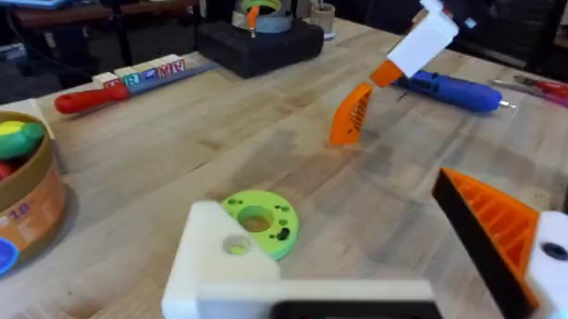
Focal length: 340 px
Please identify which of point 529,21 and point 472,111 is nearest the camera. -> point 472,111
For this image, determine the depth of point 93,141. [centimeters] Just the number. -> 46.0
At what distance from the camera does point 133,45 appear? [centimeters] Just the number. -> 289.8
What's the distance from my viewpoint to point 103,98? [centimeters] Just the number. -> 52.0
Let me know the depth of point 285,60. [centimeters] Just the number. -> 69.6
What depth does the camera see point 457,112 at? [centimeters] Just the number. -> 60.8
So how far is point 472,111 from point 93,141? [centimeters] Just the number. -> 62.5
Point 103,98 is how far from point 285,60? [centimeters] Just the number. -> 35.2
